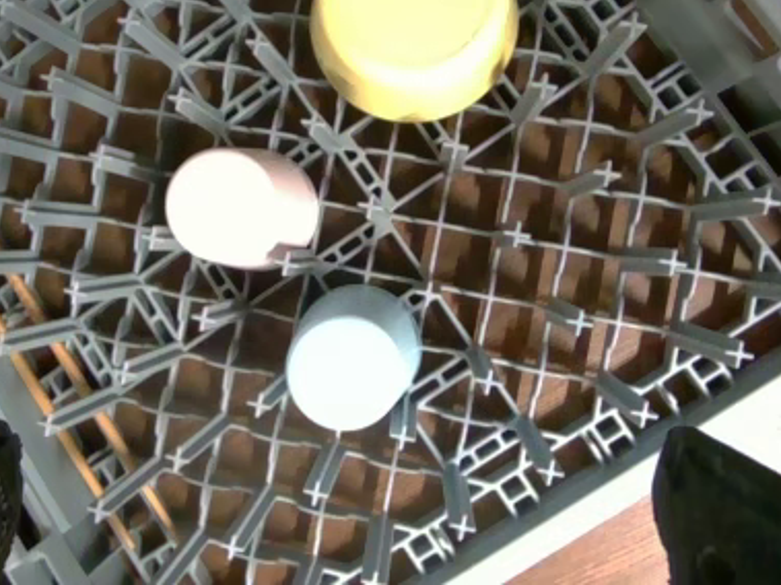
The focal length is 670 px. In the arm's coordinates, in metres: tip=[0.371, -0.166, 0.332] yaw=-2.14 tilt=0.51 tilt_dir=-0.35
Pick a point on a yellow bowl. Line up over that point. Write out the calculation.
Yellow bowl: pixel (415, 7)
Where the gripper would land: (396, 311)
Offset right in the image ~ 0.009 m
Offset up in the image ~ 0.158 m
Image right, in the arm's axes = (cos(yaw), sin(yaw)) = (cos(-2.14), sin(-2.14)) = (-0.539, -0.842)
Image up, in the arm's axes = (-sin(yaw), cos(yaw)) = (0.842, -0.539)
Move = offset right * image right + offset up * image up = 0.009 * (-0.539, -0.842) + 0.158 * (0.842, -0.539) = (0.128, -0.093) m
New position = tip + move = (0.371, -0.166) + (0.128, -0.093) = (0.499, -0.259) m
Distance to move = sqrt(0.128**2 + (-0.093)**2) = 0.158 m
Lined up to begin with (within 0.02 m)? 0.158 >= 0.02, so no
